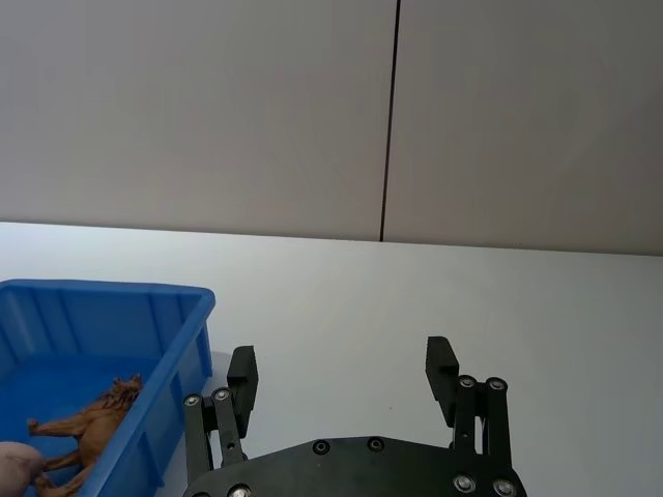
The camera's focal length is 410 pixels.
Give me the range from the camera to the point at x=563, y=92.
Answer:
I'd estimate 46.0 centimeters.
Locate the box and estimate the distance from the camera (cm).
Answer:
x=105, y=298, 31.9 centimeters
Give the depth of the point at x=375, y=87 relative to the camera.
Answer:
The depth is 48.1 centimeters.
